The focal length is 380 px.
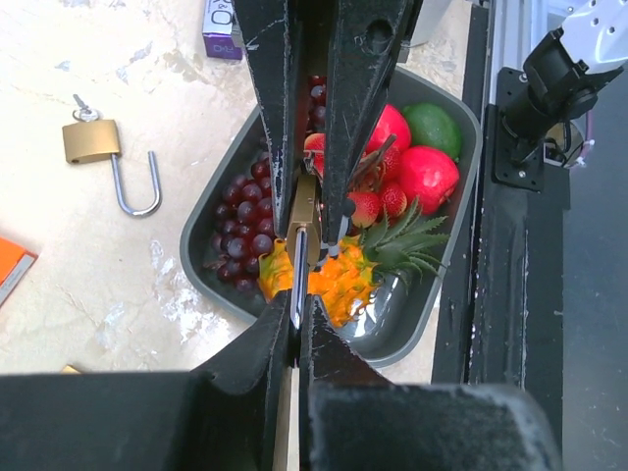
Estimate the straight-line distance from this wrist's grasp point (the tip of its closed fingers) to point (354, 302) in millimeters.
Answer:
213

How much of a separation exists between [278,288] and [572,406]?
1.180 feet

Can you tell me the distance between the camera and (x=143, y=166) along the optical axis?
449 millimetres

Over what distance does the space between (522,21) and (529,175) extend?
297 millimetres

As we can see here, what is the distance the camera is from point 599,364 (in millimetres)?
442

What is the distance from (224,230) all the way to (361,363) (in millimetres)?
330

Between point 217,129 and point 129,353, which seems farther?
point 217,129

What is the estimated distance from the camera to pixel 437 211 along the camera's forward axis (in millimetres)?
448

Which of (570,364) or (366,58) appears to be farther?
(570,364)

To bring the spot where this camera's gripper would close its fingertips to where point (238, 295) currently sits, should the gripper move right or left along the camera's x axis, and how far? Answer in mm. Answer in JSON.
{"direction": "left", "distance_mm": 75}

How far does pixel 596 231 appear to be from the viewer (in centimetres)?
50.3

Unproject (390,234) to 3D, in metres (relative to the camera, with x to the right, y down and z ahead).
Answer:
(0.071, -0.005, 0.388)

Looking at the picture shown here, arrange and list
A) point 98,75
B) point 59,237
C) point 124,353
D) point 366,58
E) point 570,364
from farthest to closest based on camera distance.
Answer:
point 98,75, point 570,364, point 59,237, point 124,353, point 366,58

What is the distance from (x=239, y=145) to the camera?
0.407m

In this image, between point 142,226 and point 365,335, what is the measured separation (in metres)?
0.275

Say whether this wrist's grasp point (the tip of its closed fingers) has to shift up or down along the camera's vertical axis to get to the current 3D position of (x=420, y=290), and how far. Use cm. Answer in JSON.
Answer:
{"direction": "down", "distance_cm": 3.0}

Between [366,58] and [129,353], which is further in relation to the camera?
[129,353]

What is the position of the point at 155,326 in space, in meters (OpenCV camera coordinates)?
(-0.171, 0.091, 0.394)

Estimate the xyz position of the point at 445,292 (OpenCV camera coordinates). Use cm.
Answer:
(15.1, 6.5, 45.8)

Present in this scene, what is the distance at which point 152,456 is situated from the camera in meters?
0.030

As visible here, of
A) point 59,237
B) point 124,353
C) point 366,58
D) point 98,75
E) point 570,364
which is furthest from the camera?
point 98,75

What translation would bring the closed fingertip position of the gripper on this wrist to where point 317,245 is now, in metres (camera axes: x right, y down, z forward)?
(0.007, -0.022, 0.000)

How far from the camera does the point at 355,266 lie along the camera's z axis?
0.346 m

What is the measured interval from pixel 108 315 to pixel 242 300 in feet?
0.459

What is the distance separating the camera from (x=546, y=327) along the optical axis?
1.471ft

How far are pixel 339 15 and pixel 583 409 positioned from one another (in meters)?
0.495

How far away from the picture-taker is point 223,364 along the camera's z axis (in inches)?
3.14
